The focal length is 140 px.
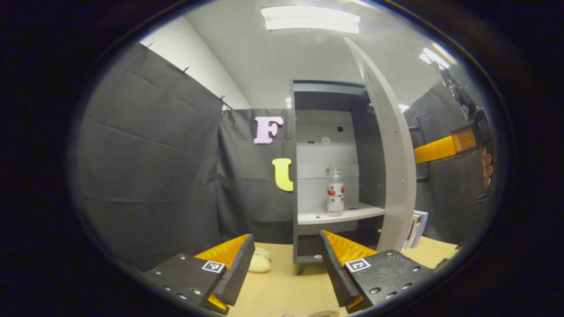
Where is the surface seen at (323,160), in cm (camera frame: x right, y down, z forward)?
(24.1, 0.5, 79.2)

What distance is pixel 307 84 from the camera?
579 millimetres

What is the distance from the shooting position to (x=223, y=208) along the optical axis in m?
1.087

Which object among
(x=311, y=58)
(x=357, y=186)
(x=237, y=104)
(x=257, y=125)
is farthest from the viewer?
(x=237, y=104)

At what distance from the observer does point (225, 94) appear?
7.193 feet

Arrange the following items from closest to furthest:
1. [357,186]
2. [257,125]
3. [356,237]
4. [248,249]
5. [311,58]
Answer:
[248,249] < [356,237] < [357,186] < [257,125] < [311,58]

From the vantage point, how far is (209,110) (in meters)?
1.222

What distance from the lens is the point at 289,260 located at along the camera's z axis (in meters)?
0.588

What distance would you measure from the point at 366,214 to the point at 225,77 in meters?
3.031

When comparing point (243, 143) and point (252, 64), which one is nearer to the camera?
point (243, 143)

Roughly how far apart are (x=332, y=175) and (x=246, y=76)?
2.996 m

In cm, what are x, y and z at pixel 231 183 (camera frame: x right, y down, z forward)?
(-43.6, 22.8, 114.2)

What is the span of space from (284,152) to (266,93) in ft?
8.468

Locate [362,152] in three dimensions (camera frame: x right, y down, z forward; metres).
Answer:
(0.458, -0.048, 0.701)

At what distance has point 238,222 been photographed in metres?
1.058

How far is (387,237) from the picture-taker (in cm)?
34.7

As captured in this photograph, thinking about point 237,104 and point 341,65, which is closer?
point 341,65

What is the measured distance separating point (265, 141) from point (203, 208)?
0.912 m

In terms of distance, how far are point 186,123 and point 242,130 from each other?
2.026ft

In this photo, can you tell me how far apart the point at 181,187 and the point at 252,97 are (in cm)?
325.3

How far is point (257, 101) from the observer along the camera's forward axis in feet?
11.543

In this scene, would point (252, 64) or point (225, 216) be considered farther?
point (252, 64)

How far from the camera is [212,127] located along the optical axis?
49.17 inches
